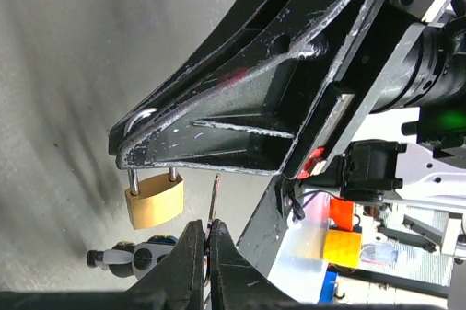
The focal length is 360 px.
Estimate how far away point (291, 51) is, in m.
0.133
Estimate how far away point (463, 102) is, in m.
0.213
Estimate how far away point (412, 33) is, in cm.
13.2
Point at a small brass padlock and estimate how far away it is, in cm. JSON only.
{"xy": [155, 200], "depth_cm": 18.2}
